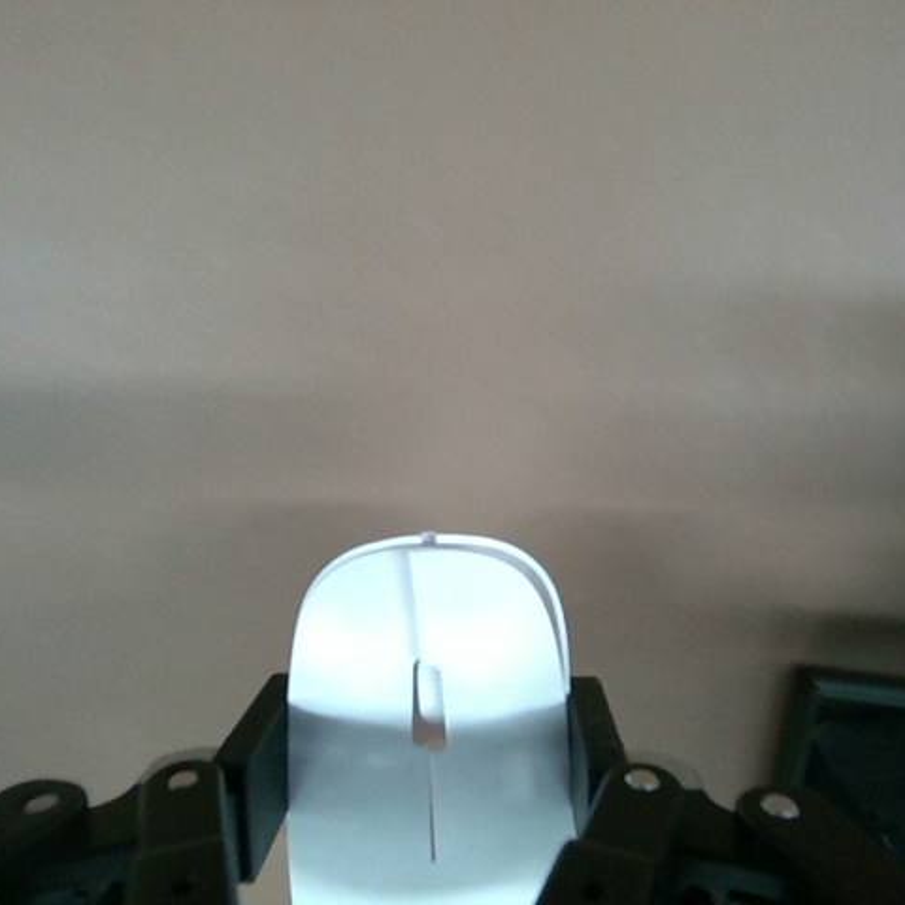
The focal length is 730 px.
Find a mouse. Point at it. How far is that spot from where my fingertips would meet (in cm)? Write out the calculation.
Where the fingertips would meet: at (433, 736), depth ≈ 16.4 cm
Mouse: at (428, 664), depth ≈ 13.4 cm
Ahead = object depth - fingertip depth = 13.4 - 16.4 = -3.0 cm
Right of the fingertips ≈ 0.1 cm
Down from the fingertips ≈ -2.5 cm
Distance = √(ahead² + right² + down²) = √((-3.0)² + 0.1² + (-2.5)²) = 3.9 cm
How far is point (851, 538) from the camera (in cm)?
23.1
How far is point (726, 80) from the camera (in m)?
0.215
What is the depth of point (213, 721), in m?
0.240
